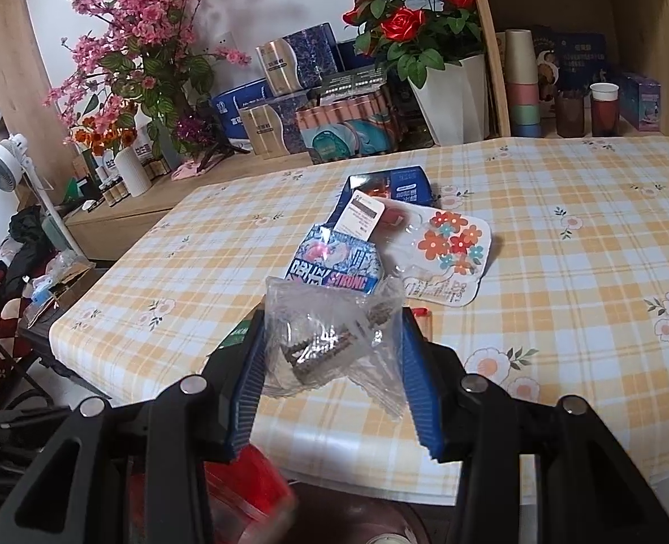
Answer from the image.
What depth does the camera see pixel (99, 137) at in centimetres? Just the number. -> 104.5
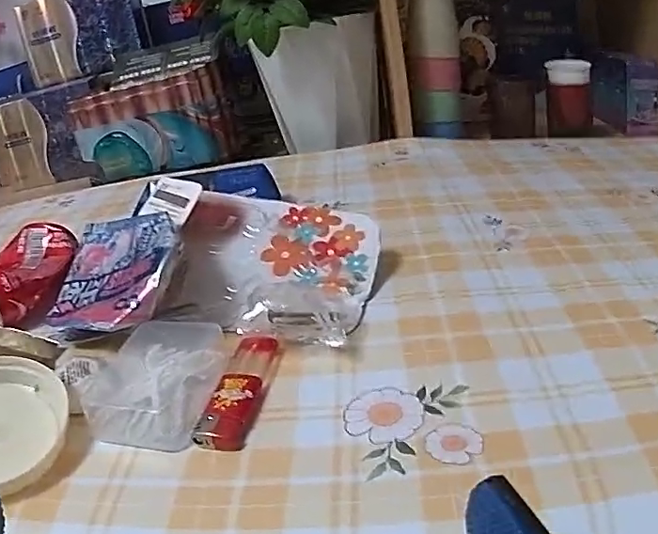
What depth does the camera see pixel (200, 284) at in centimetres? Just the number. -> 36.9
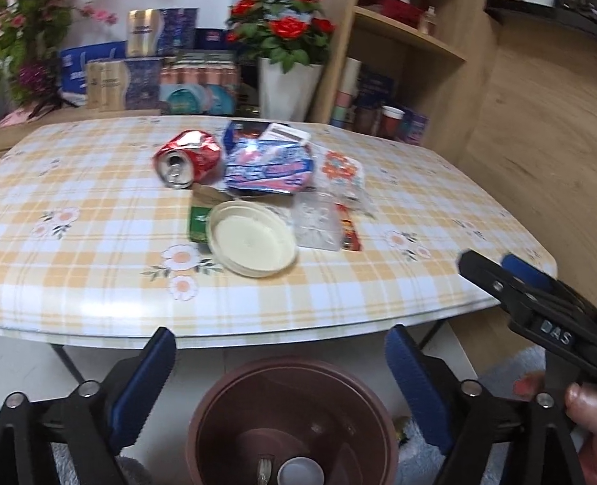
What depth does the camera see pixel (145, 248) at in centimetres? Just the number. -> 26.6
